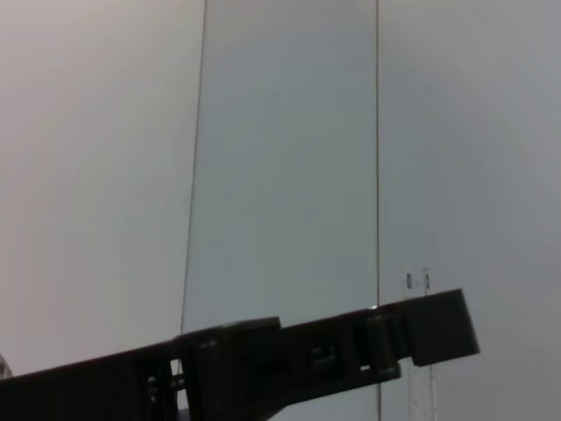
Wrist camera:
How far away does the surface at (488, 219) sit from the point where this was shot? 46.8 centimeters
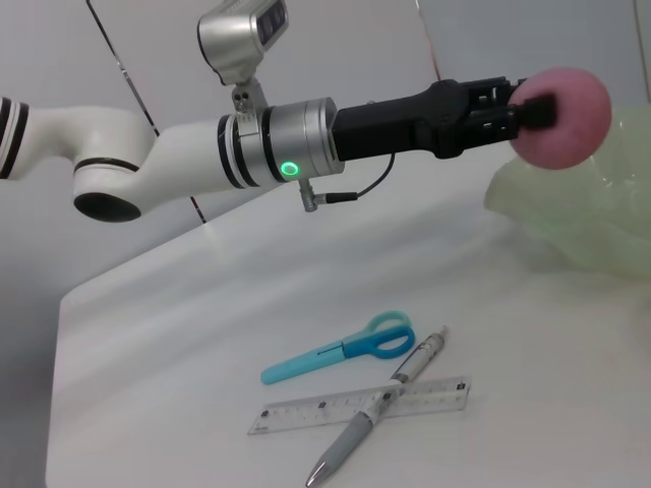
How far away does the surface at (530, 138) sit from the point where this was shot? 40.1 centimeters
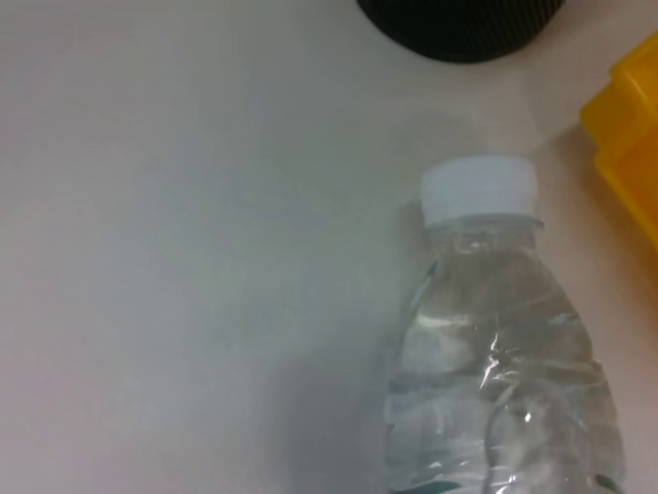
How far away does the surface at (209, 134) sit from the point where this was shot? 20.5 centimeters
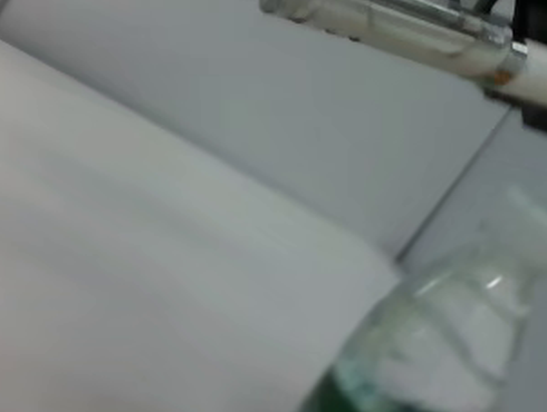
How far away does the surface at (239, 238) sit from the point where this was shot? 77.6 centimeters
